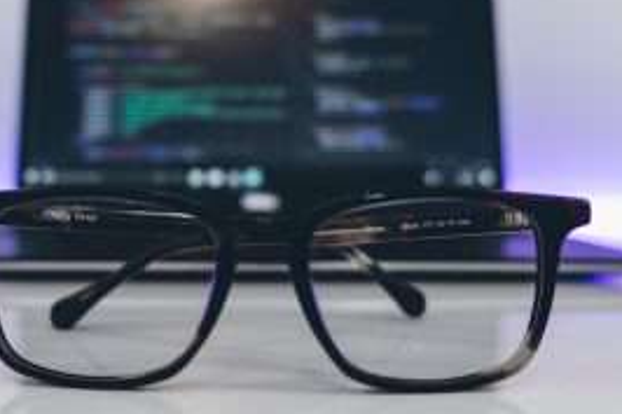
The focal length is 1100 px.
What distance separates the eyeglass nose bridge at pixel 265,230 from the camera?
about 25.4 cm

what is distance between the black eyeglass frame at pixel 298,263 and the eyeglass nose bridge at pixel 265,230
about 2.8 cm

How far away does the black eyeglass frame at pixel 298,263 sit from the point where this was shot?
about 22.7 cm

